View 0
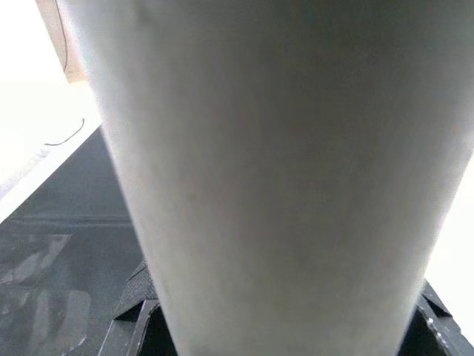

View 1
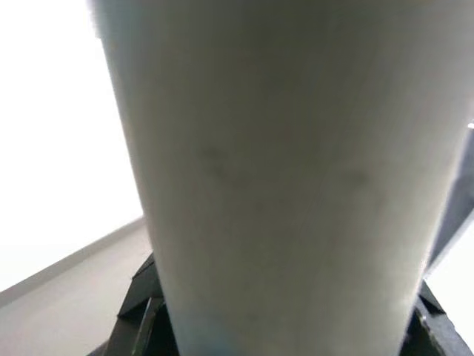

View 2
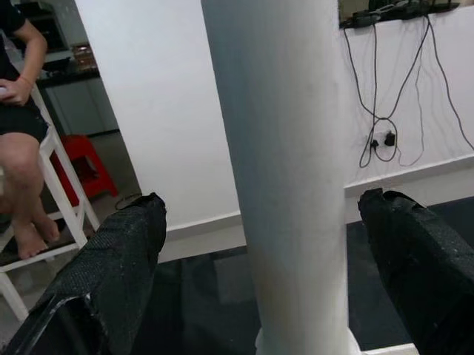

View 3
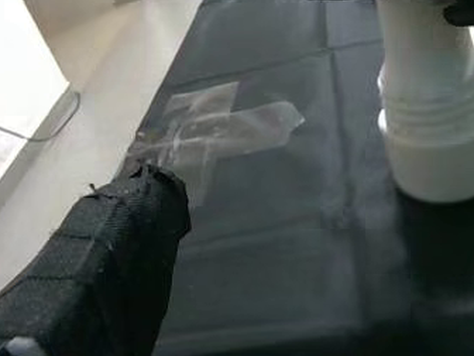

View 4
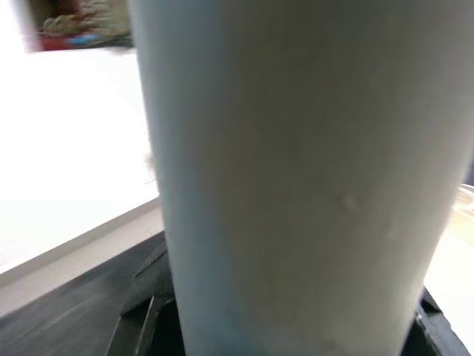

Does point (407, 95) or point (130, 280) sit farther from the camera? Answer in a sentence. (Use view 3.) Point (407, 95) is the farther one.
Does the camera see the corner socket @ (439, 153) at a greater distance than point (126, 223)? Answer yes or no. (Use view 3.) Yes.
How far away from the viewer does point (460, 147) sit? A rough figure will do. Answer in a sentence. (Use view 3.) Point (460, 147) sits about 251 mm away.
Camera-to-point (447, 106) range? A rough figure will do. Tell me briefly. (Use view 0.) About 40 mm from the camera.
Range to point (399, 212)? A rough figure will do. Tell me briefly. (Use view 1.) Approximately 47 mm.
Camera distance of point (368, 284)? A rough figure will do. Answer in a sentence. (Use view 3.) It's 239 mm away.
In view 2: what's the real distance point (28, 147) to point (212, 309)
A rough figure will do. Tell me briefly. roughly 1077 mm
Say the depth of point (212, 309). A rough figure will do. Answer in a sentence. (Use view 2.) That's 253 mm.
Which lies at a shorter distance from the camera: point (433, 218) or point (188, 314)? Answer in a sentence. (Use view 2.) Point (433, 218) is nearer.
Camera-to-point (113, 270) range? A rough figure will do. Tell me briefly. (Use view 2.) Roughly 65 mm from the viewpoint.
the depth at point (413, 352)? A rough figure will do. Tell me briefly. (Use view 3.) About 218 mm from the camera.
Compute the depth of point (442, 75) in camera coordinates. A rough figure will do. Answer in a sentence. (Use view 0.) Point (442, 75) sits about 38 mm away.
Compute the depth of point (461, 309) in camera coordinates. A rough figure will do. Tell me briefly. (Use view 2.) Looks like 61 mm.
